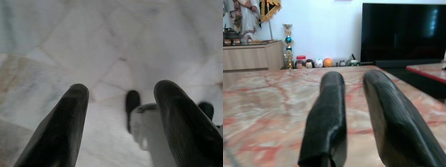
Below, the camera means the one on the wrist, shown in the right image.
Prompt: What's the range from the camera to the spot at column 275, row 122 (cm)? Just the number.
Response: 42.5

Prompt: What's the range from the camera to the spot at column 275, row 116 (cm)? Just the number.
Response: 45.6

Prompt: What's the range from the camera to the spot at column 430, row 100 (cm)? Just the number.
Response: 52.9

Prompt: What's the range from the camera to the spot at column 253, row 9 (cm)? Just the number.
Response: 123.2

Prompt: What's the range from the camera to the spot at column 253, row 67 (cm)? Just the number.
Response: 106.6

Prompt: What's the range from the camera to the spot at column 364, row 76 (cm)? Just the number.
Response: 10.1

Prompt: How far into the scene is the spot at column 270, row 95, counting from the camera (cm)? Just the number.
Response: 60.4

